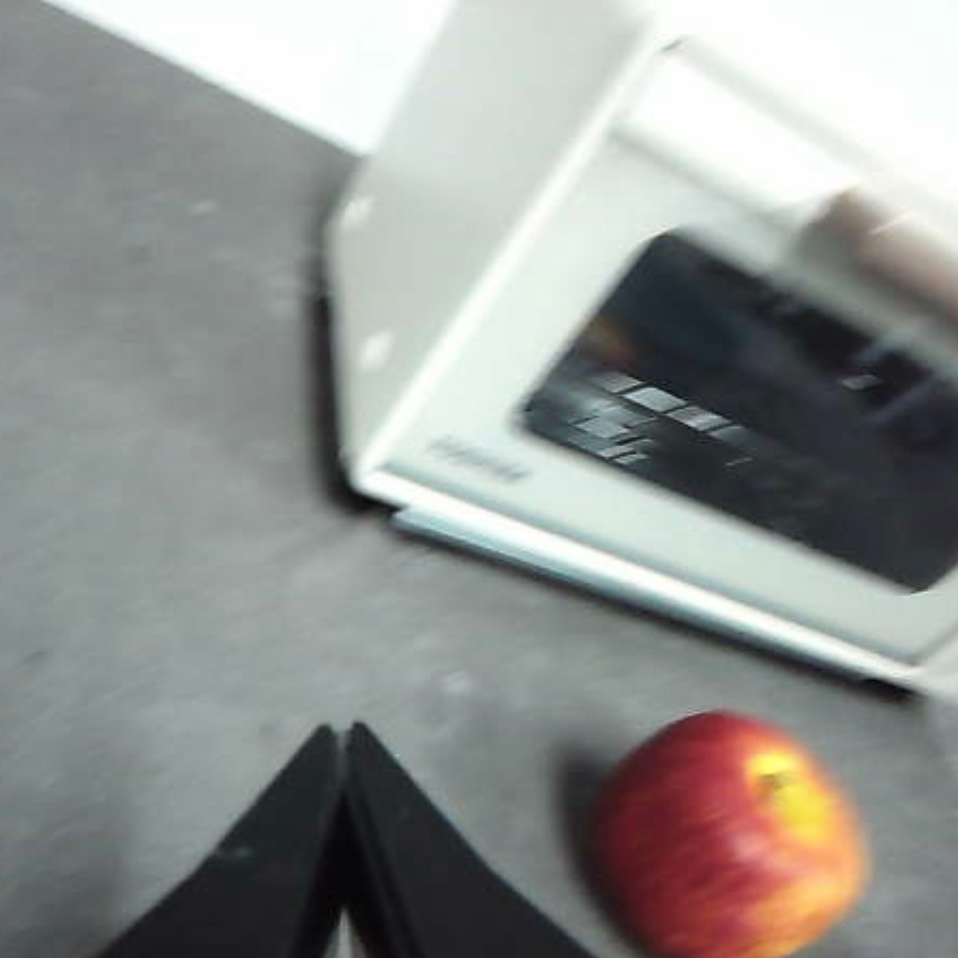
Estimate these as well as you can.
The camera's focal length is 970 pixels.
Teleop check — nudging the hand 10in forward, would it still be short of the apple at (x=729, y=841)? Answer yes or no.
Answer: no
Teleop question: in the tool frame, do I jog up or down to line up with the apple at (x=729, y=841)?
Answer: down
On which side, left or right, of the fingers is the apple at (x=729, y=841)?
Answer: right
